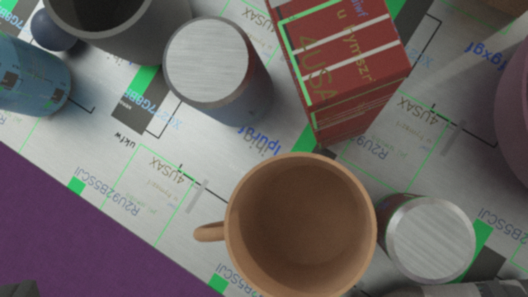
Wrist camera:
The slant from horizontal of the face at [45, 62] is 90 deg.
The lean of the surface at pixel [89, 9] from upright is 3 deg.
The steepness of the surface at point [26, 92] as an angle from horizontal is 90 deg.
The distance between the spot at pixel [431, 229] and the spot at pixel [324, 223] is 14.7 centimeters.
